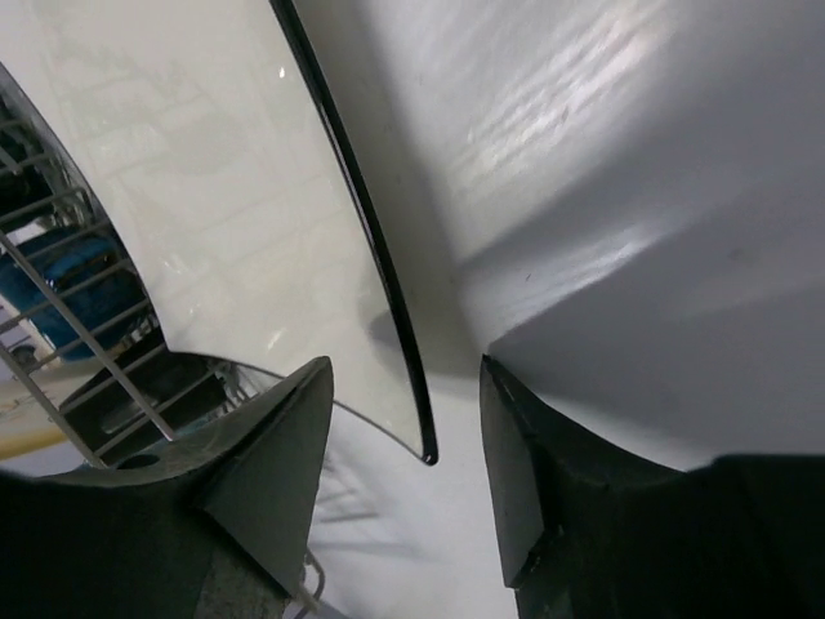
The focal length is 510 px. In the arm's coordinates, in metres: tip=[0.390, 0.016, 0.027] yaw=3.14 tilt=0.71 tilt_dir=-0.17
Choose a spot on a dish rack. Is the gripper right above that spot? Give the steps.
Dish rack: pixel (72, 289)
Where the gripper would land: (438, 339)
Offset right in the image ≈ -0.220 m
Offset up in the image ≈ -0.069 m (as if seen from straight overhead; perspective puts the point's pixel above the landing spot)
Image right, in the arm's axes = (cos(yaw), sin(yaw)) = (cos(3.14), sin(3.14)) = (-1.000, 0.002)
Image up, in the arm's axes = (-sin(yaw), cos(yaw)) = (-0.002, -1.000)
Move = offset right × image right + offset up × image up = -0.220 × (-1.000, 0.002) + (-0.069) × (-0.002, -1.000) = (0.220, 0.069) m
New position = tip + move = (0.390, 0.016) + (0.220, 0.069) = (0.610, 0.085) m
Length of the move = √(0.220² + 0.069²) = 0.231 m
Lined up (within 0.02 m)? 0.231 ≥ 0.02, so no
